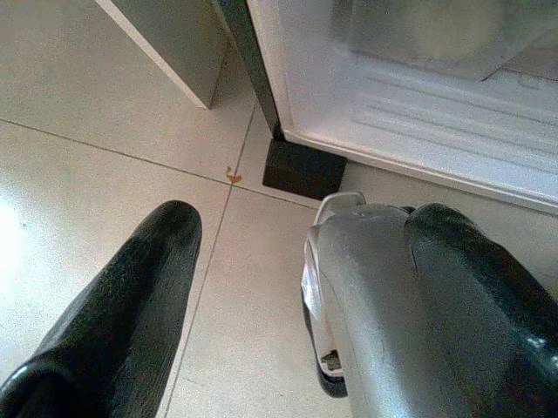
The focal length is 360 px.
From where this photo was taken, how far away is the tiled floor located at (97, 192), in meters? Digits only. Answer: 0.585
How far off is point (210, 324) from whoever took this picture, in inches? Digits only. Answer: 21.9
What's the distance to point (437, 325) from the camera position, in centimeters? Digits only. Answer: 8.8
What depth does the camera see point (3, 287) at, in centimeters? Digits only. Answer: 59.7
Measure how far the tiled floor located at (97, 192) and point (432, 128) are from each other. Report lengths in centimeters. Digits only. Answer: 52.1
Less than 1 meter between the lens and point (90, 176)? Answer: yep
